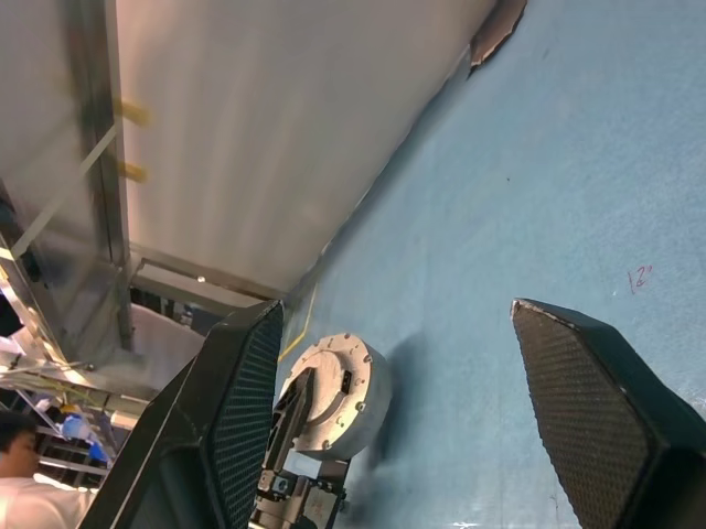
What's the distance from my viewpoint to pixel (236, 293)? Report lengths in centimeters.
112.2 cm
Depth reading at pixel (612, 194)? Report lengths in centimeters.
24.0 cm
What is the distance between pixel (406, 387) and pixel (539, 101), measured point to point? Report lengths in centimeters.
26.7 cm
